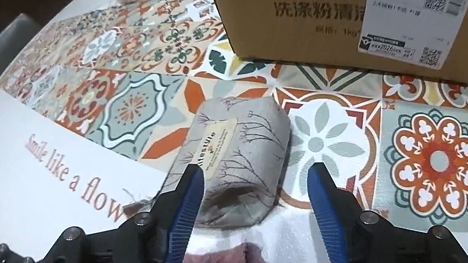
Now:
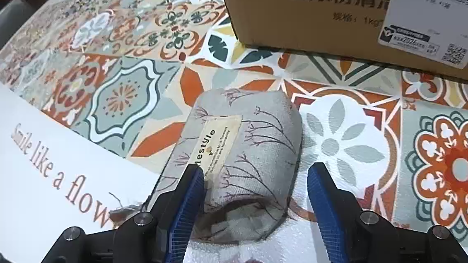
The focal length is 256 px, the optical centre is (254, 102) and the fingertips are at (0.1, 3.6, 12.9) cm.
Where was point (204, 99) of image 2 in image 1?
[206, 107]
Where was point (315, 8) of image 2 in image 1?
[299, 23]
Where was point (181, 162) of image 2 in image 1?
[186, 160]
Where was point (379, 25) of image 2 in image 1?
[357, 35]
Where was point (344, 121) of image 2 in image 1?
[328, 122]
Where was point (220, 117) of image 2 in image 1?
[220, 121]
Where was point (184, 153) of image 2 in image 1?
[189, 152]
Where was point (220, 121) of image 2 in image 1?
[219, 124]
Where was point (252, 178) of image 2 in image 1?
[245, 169]
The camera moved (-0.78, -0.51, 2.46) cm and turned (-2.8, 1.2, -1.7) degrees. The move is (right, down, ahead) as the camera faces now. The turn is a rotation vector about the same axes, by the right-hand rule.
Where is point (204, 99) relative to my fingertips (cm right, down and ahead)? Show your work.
Match in image 1: (206, 107)
Lens distortion: small
Corrected for the turn = (206, 107) rotated by (2.8, -1.2, 1.7) degrees = (200, 93)
Disparity in y = 93 − 99 = -6 px, too small to triangulate
Estimated depth ≈ 17.4 cm
Right of the camera = (x − centre x) × depth ÷ focal length = (204 − 254) × 17.4 ÷ 256 = -3.4 cm
Down from the camera = (y − centre y) × depth ÷ focal length = (99 − 102) × 17.4 ÷ 256 = -0.2 cm
Offset = (right, down, depth) − fingertips = (-3.4, -0.2, 17.4) − (0.1, 3.6, 12.9) = (-3.5, -3.8, 4.5) cm
Is that point where the fingertips would close? no
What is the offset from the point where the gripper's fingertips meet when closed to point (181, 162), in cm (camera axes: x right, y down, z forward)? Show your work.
Match in image 1: (186, 160)
Lens distortion: small
Corrected for the turn = (186, 160) rotated by (2.8, -1.2, 1.7) degrees = (179, 145)
Disparity in y = 145 − 162 = -17 px
Pixels from centre = 145 − 102 = 43 px
Depth = (focal length × move down − pixels from centre × move ahead) ÷ disparity = (256 × (-0.51) − 43 × 2.46) ÷ (-17) = (-130.56 − 105.78) ÷ (-17) = -236.34 ÷ (-17) = 13.9 cm
Right of the camera ≈ -4.2 cm
Down from the camera ≈ 3.4 cm
Offset = (right, down, depth) − fingertips = (-4.2, 3.4, 13.9) − (0.1, 3.6, 12.9) = (-4.3, -0.2, 1.0) cm
Is that point where the fingertips would close? maybe
